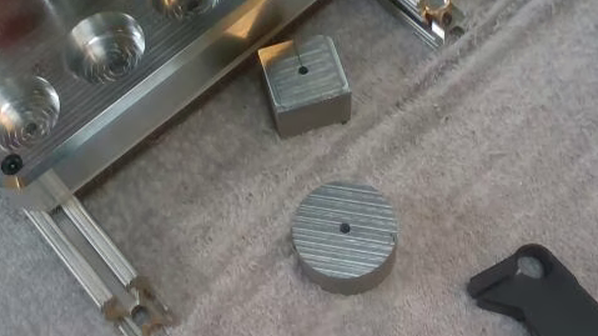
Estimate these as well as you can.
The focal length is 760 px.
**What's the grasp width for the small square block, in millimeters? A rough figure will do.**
41 mm

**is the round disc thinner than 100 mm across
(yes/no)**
Yes

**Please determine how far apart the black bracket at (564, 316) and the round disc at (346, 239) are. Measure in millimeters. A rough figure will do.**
103 mm

